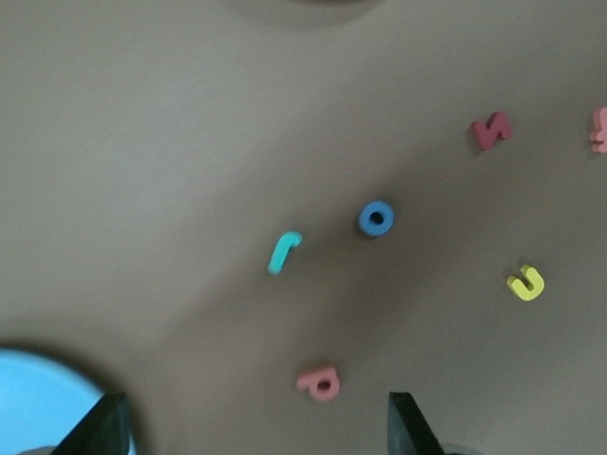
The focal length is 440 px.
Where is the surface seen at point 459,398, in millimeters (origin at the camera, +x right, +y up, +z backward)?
(131, -144, -371)

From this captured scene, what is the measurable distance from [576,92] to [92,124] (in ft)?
1.169

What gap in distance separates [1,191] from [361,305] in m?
0.277

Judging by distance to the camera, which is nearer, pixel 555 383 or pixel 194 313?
pixel 194 313

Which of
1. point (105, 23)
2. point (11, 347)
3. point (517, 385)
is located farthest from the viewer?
point (517, 385)

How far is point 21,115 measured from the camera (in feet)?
0.973

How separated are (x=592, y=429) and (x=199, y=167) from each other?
0.403 meters

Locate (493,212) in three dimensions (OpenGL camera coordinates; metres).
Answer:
(0.147, 0.012, -0.347)

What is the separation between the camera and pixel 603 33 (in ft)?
1.098

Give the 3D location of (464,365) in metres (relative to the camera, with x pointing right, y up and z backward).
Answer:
(0.133, -0.114, -0.366)

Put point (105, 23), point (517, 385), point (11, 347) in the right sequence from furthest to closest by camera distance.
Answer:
point (517, 385), point (11, 347), point (105, 23)

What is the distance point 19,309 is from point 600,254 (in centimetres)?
45.6

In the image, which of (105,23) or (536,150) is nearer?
(105,23)

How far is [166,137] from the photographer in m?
0.311

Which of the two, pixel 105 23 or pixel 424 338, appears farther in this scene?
pixel 424 338

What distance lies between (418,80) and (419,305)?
172mm

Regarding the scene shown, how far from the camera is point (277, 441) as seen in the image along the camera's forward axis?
359 mm

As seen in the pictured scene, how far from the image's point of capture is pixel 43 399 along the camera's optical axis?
12.73 inches

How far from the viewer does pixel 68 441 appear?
4.49 inches

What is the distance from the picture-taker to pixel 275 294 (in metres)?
0.338

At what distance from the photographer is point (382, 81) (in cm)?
32.2

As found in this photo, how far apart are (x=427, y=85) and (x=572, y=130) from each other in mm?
120

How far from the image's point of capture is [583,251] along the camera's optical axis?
36.2cm
